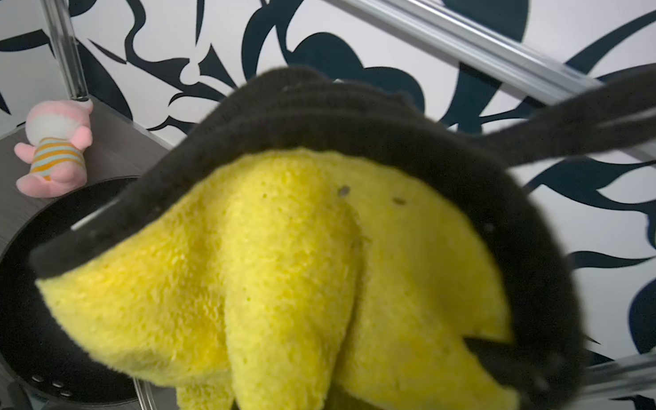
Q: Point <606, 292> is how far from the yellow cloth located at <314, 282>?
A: 60.6 centimeters
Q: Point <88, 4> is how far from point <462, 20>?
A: 62.7 centimeters
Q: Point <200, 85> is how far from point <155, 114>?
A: 16.0 centimeters
